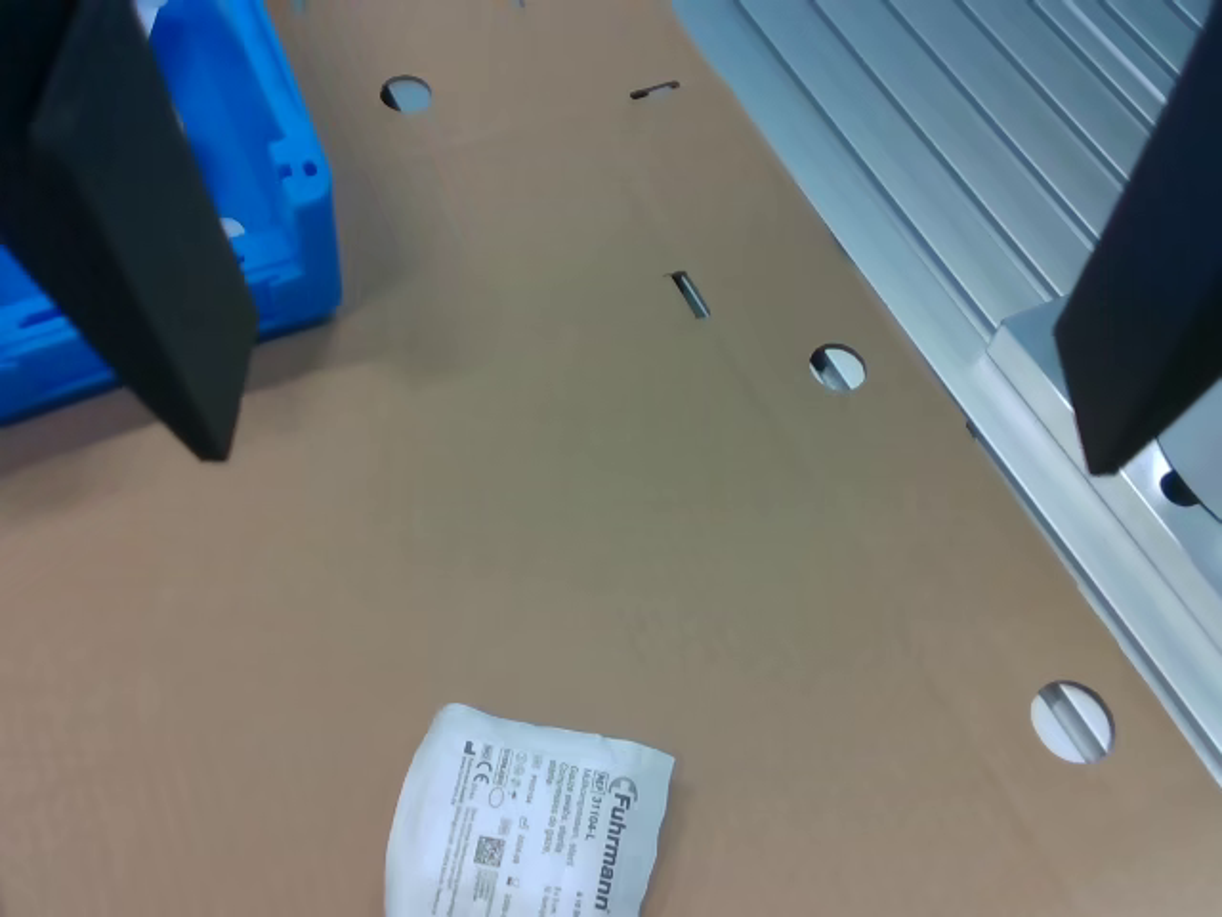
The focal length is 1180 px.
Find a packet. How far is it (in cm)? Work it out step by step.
Location: (533, 816)
Edge pixels: (395, 804), (655, 856)
Size in the image = √((655 - 395)² + (856 - 804)²) = 265 px
True size ≈ 8.6 cm
Depth = focal length · true size / size in the image = 1180 · 8.6 / 265 = 38.3 cm
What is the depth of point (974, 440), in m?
0.506
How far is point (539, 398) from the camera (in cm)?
49.4
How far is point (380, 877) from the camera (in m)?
0.390
